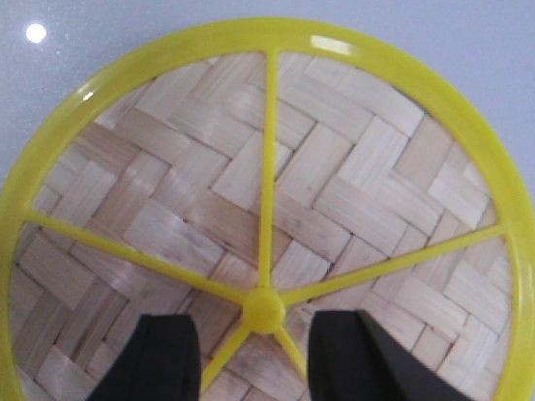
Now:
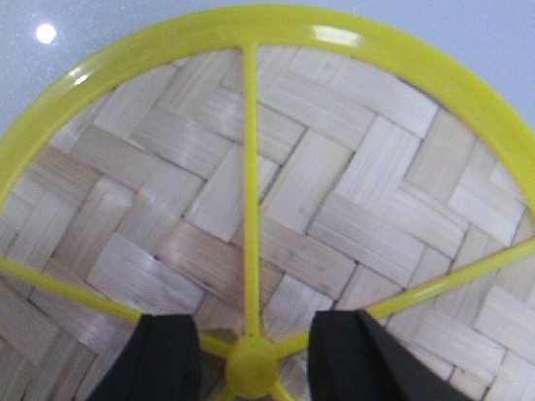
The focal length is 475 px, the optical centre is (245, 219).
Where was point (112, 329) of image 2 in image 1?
[144, 279]
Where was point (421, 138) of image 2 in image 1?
[409, 137]
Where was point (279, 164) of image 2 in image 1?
[292, 150]
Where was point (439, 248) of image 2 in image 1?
[419, 227]
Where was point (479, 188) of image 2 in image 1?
[453, 182]
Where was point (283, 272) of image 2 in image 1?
[291, 238]
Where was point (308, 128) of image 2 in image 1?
[317, 122]
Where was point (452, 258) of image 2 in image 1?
[428, 236]
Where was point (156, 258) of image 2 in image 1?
[185, 221]
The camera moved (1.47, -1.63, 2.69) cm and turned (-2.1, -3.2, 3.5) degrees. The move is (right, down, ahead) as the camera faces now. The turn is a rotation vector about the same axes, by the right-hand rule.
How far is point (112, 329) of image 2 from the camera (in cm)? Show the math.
Match in image 1: (144, 279)
Lens distortion: small
Corrected for the turn = (144, 279) rotated by (2.1, 3.2, -3.5) degrees = (175, 266)
Shift in x = 175 - 112 = 63 px
Pixels from centre = 175 - 245 = -70 px
Depth = (focal length * move right - pixels from centre * move ahead) / shift = (475 * 1.47 - (-70) * 2.69) / 63 = (698.25 - (-188.3)) / 63 = 886.55 / 63 = 14.1 cm
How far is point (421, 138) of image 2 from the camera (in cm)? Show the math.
Match in image 1: (409, 137)
Lens distortion: small
Corrected for the turn = (409, 137) rotated by (2.1, 3.2, -3.5) degrees = (435, 106)
Shift in y = 106 - 138 = -32 px
Pixels from centre = 106 - 219 = -113 px
Depth = (focal length * move down - pixels from centre * move ahead) / shift = (475 * (-1.63) - (-113) * 2.69) / (-32) = (-774.25 - (-303.97)) / (-32) = -470.28 / (-32) = 14.7 cm
